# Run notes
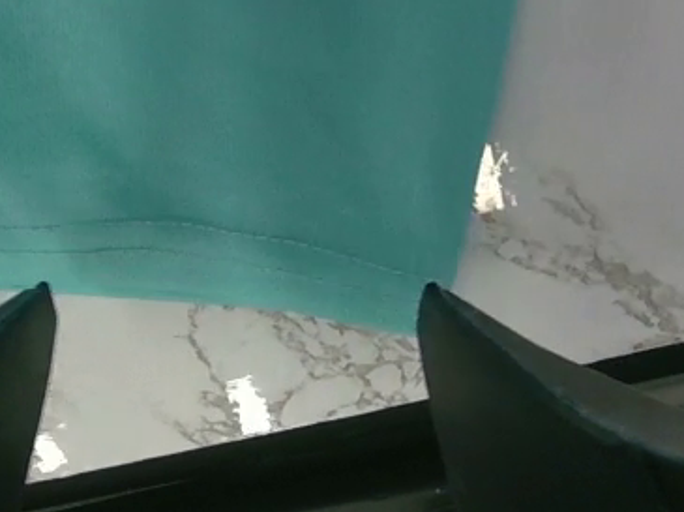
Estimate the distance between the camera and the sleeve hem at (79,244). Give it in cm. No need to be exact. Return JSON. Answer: {"estimate_cm": 16}
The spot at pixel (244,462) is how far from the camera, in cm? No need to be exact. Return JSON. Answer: {"estimate_cm": 20}
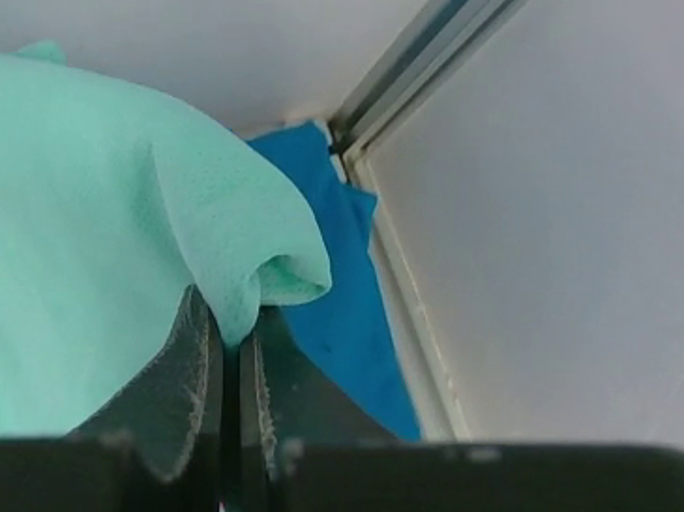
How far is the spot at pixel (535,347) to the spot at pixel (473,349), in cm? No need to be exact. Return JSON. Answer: {"estimate_cm": 5}
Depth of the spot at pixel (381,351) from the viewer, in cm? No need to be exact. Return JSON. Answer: {"estimate_cm": 44}
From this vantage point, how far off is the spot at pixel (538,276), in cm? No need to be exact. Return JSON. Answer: {"estimate_cm": 42}
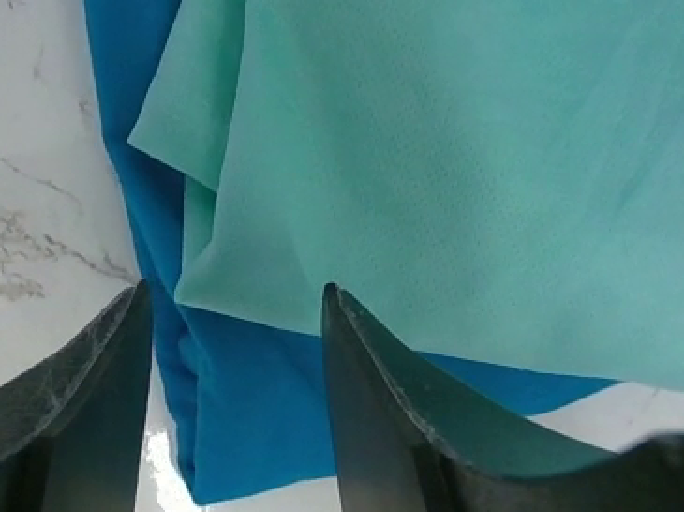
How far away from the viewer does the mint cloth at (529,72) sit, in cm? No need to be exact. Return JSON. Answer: {"estimate_cm": 18}
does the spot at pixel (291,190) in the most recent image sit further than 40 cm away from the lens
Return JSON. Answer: {"estimate": false}
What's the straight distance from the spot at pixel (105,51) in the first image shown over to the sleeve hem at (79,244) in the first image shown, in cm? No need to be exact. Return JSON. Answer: {"estimate_cm": 5}
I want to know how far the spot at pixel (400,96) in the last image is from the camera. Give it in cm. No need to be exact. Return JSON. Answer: {"estimate_cm": 17}
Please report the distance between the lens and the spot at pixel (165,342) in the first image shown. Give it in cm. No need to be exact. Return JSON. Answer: {"estimate_cm": 18}
